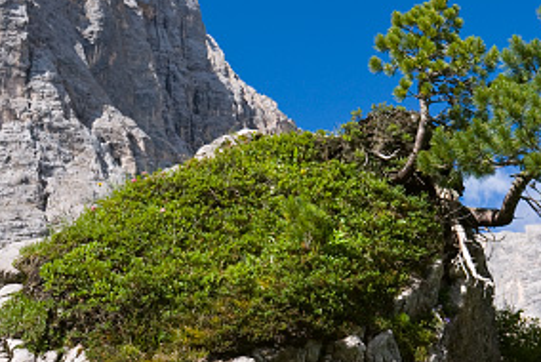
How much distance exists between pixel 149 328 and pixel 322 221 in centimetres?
275

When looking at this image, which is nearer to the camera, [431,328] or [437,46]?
[431,328]

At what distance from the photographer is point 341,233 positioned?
421 inches

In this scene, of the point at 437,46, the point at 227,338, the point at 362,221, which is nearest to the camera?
the point at 227,338

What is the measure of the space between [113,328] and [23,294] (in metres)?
1.83

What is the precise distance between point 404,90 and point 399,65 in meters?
0.58

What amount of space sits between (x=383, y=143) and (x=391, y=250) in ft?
13.2

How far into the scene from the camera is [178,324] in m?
9.38

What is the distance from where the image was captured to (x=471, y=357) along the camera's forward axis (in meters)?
11.5

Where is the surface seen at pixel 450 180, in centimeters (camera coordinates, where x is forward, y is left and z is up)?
(1188, -303, 1)

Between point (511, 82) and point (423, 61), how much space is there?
2282 mm

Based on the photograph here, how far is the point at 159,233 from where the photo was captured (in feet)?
37.3

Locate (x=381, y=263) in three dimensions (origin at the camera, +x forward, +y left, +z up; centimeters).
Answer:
(1045, -164, -121)

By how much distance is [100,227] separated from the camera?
37.8ft

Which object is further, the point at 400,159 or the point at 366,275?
the point at 400,159

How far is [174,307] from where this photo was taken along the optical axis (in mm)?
9643

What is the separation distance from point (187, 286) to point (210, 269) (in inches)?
19.9

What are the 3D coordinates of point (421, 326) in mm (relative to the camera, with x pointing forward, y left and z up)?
(10242, -2187, -2098)

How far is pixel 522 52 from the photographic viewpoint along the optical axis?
12.1 m

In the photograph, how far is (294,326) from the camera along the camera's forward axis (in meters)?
9.11

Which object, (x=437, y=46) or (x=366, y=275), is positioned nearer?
(x=366, y=275)

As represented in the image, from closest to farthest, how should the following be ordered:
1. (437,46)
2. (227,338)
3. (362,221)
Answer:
(227,338) → (362,221) → (437,46)

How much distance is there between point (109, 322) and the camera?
9378 mm
